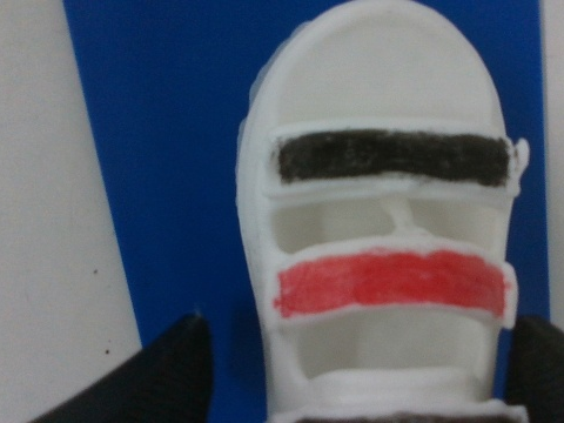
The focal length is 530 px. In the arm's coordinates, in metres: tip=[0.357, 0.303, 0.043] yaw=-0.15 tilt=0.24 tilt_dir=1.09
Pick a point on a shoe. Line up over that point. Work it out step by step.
Shoe: at (387, 153)
Where the gripper would land: (363, 352)
Gap right in the image: about 0.001 m
Gap up in the image: about 0.045 m
Image right, in the arm's axes = (cos(yaw), sin(yaw)) = (cos(-0.15), sin(-0.15)) = (0.989, -0.149)
Image up, in the arm's axes = (-sin(yaw), cos(yaw)) = (0.149, 0.989)
Move = gap right * image right + gap up * image up = 0.001 * (0.989, -0.149) + 0.045 * (0.149, 0.989) = (0.008, 0.044) m
Target = tip + move = (0.357, 0.303) + (0.008, 0.044) = (0.365, 0.347) m
Length of the move = sqrt(0.008^2 + 0.044^2) = 0.045 m
Already lined up (within 0.02 m)? 0.045 >= 0.02, so no
